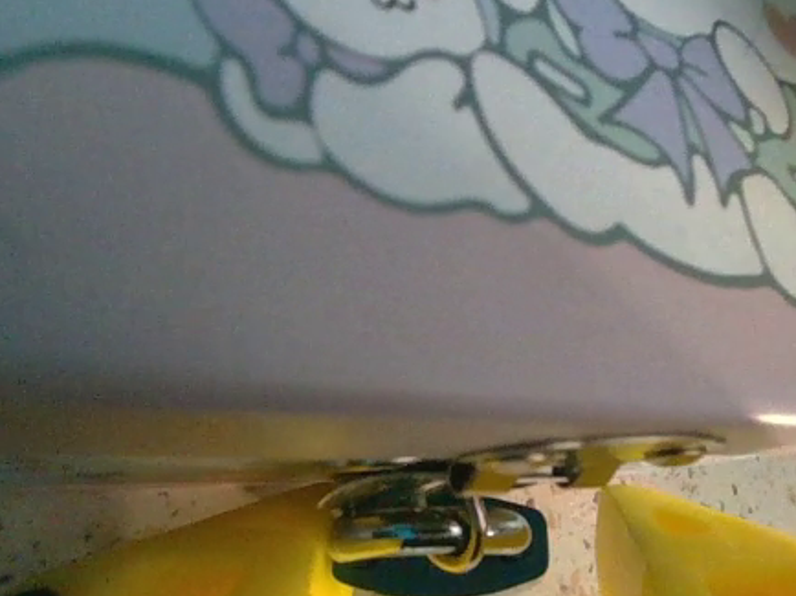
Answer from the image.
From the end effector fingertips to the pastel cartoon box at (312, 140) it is 7.3 centimeters.
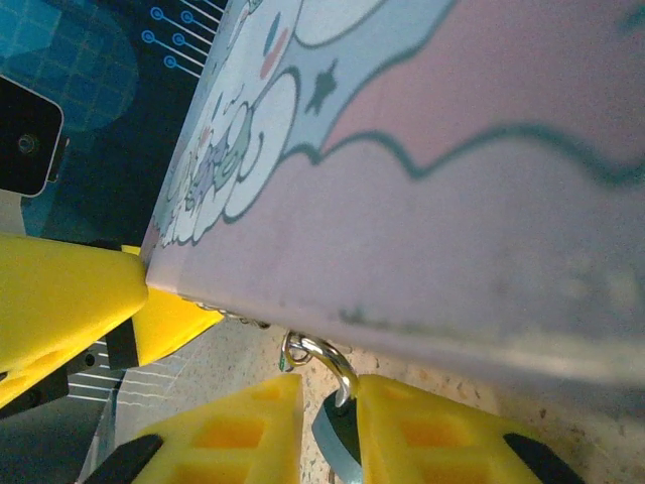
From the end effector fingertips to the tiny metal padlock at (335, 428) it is 1.3 centimeters.
